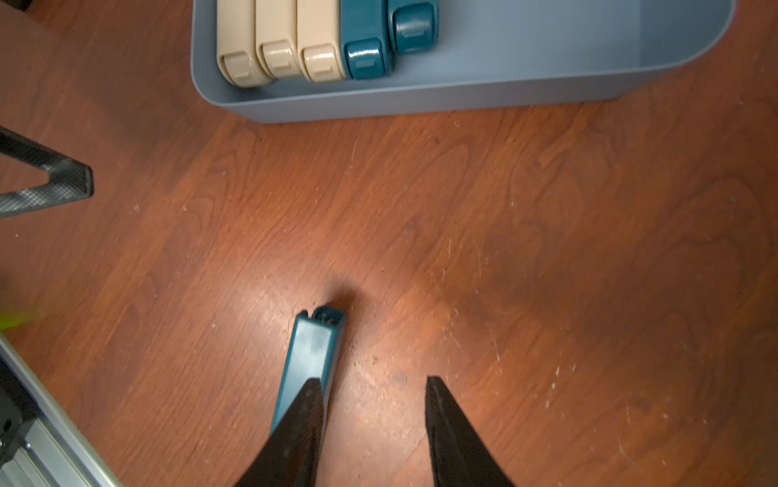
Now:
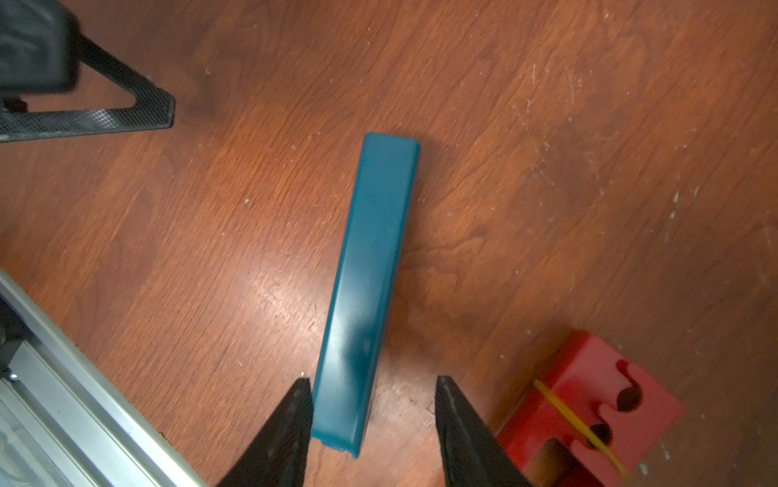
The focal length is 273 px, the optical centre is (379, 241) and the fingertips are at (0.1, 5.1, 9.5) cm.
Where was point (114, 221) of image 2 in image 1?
[108, 327]
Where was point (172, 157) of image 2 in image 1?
[155, 278]
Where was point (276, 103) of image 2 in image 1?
[240, 243]
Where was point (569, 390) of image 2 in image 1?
out of view
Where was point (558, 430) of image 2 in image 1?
out of view
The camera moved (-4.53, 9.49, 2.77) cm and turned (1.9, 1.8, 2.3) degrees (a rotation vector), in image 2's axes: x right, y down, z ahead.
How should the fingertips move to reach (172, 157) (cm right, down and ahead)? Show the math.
In image 1: (155, 278)
Lens distortion: small
With the camera's turn undone = (155, 278) rotated by (-1.9, -1.8, -2.3) degrees = (141, 298)
Parallax in y = 298 − 157 = 141 px
Pixels from centre = 298 − 241 = 57 px
Depth = (focal length × move down − pixels from centre × move ahead) / parallax = (273 × 9.49 − 57 × 2.77) / 141 = (2590.77 − 157.89) / 141 = 2432.88 / 141 = 17.3 cm
Right of the camera ≈ -13.2 cm
Down from the camera ≈ -4.9 cm
From the fingertips = (right, down, depth) − fingertips = (-13.2, -4.9, 17.3) − (0.1, 5.1, 9.5) = (-13.3, -10.0, 7.8) cm
Between the fingers? no
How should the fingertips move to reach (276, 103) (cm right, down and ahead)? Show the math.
In image 1: (240, 243)
Lens distortion: small
With the camera's turn undone = (240, 243) rotated by (-1.9, -1.8, -2.3) degrees = (229, 258)
Parallax in y = 258 − 103 = 155 px
Pixels from centre = 258 − 241 = 17 px
Depth = (focal length × move down − pixels from centre × move ahead) / parallax = (273 × 9.49 − 17 × 2.77) / 155 = (2590.77 − 47.09) / 155 = 2543.68 / 155 = 16.4 cm
Right of the camera ≈ -6.2 cm
Down from the camera ≈ -7.7 cm
From the fingertips = (right, down, depth) − fingertips = (-6.2, -7.7, 16.4) − (0.1, 5.1, 9.5) = (-6.3, -12.8, 6.9) cm
Between the fingers? no
